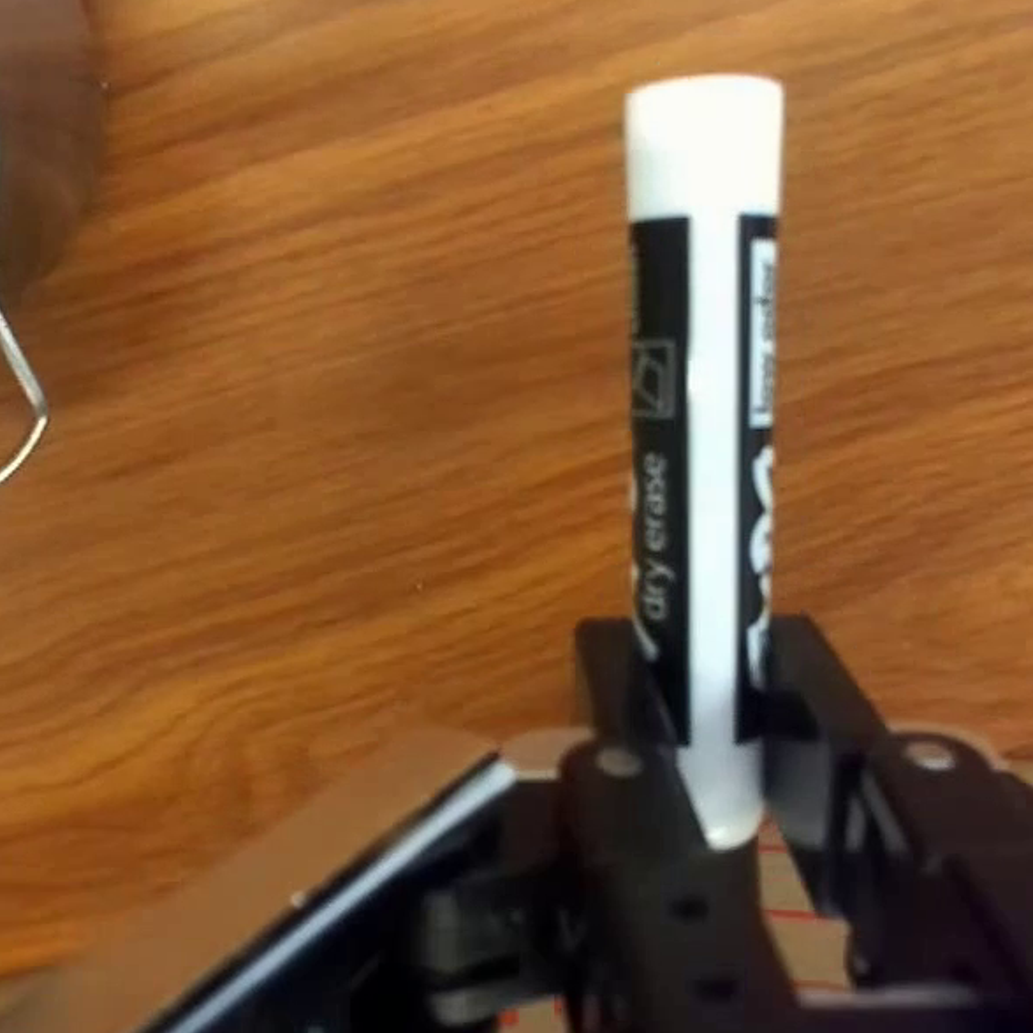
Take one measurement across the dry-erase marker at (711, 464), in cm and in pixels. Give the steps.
Real size ≈ 1.6 cm
Edge pixels: (636, 464), (773, 464)
Size in the image = 773 − 636 = 137 px
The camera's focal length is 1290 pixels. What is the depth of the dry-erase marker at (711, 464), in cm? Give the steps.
Depth = focal length × real size / size in the image = 1290 × 1.6 / 137 = 15.1 cm
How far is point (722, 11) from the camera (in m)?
0.233
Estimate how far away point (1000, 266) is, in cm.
25.1
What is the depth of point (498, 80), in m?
0.238
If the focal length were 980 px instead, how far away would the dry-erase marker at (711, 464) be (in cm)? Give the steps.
Depth = focal length × real size / size in the image = 980 × 1.6 / 137 = 11.4 cm
